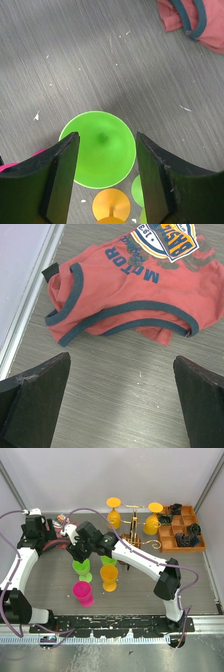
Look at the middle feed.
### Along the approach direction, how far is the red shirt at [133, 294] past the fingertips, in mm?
176

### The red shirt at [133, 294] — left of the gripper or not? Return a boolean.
False

